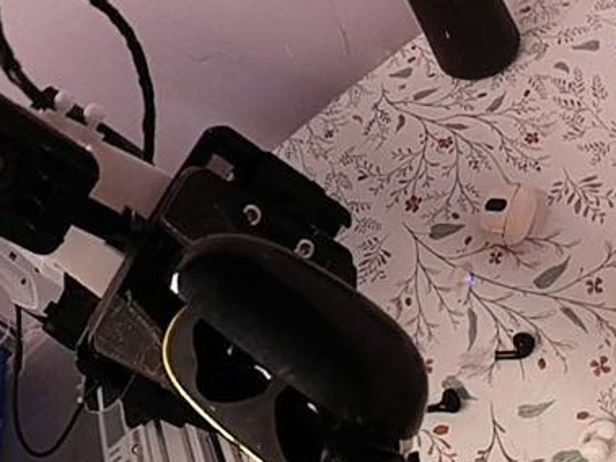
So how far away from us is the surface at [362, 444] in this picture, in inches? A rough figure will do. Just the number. 3
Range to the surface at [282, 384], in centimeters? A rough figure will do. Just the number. 10
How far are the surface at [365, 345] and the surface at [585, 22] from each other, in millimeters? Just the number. 571
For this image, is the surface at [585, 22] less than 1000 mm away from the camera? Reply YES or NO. YES
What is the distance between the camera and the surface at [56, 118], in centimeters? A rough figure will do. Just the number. 17
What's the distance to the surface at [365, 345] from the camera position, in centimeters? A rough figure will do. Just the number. 9
